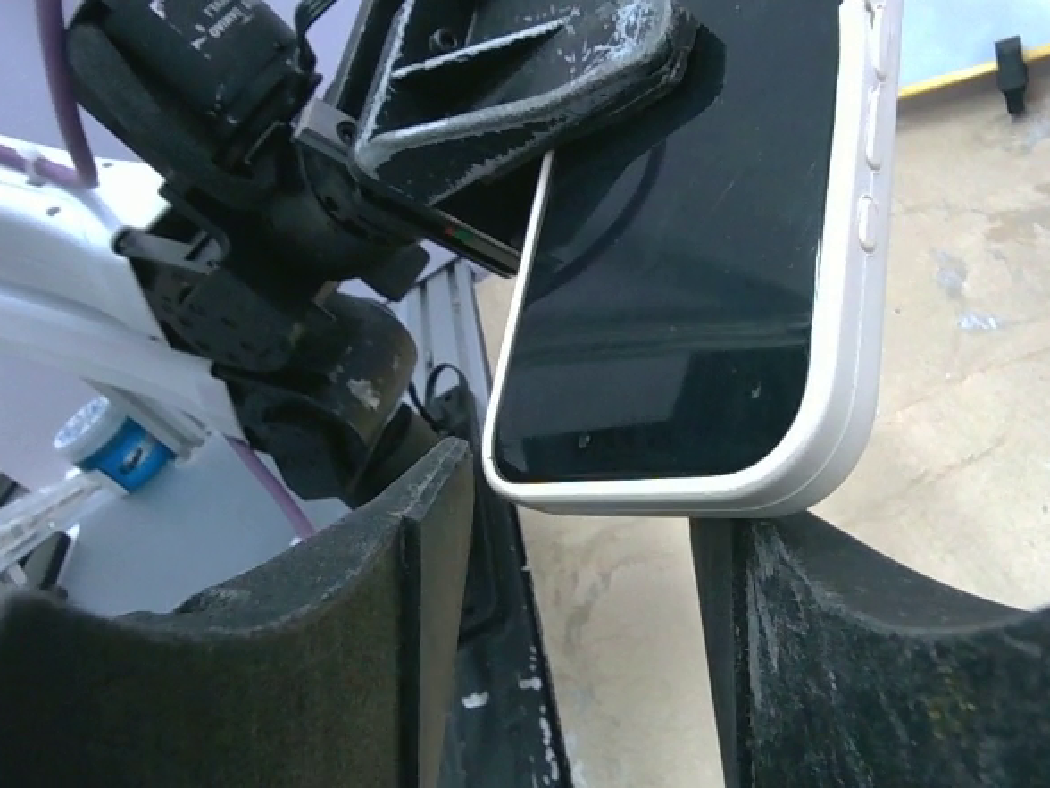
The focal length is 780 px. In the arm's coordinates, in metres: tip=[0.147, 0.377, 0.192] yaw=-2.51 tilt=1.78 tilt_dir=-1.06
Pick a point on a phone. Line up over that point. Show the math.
Phone: at (686, 395)
Where the gripper would land: (579, 452)
Error right in the image ≈ 0.031 m
Error up in the image ≈ -0.027 m, after correcting for the viewing angle (in raw pixels, the point is above the landing spot)
Image right, in the arm's axes = (cos(yaw), sin(yaw)) = (cos(-2.51), sin(-2.51)) = (-0.807, -0.590)
Image up, in the arm's axes = (-sin(yaw), cos(yaw)) = (0.590, -0.807)
Move = error right × image right + error up × image up = 0.031 × (-0.807, -0.590) + (-0.027) × (0.590, -0.807) = (-0.041, 0.003) m
Target = tip + move = (0.147, 0.377) + (-0.041, 0.003) = (0.106, 0.380) m
Distance to move = √((-0.041)² + 0.003²) = 0.041 m
Lined up before the move (within 0.02 m)? 0.041 ≥ 0.02, so no
